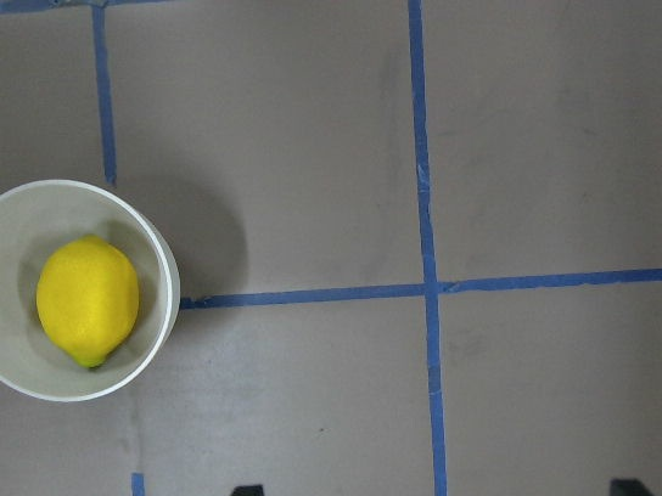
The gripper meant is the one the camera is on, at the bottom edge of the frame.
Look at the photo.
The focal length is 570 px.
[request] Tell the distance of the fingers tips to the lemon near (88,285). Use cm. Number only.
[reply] 33.5
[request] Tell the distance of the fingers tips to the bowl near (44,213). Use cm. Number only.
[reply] 38.0
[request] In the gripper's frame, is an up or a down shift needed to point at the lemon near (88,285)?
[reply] up
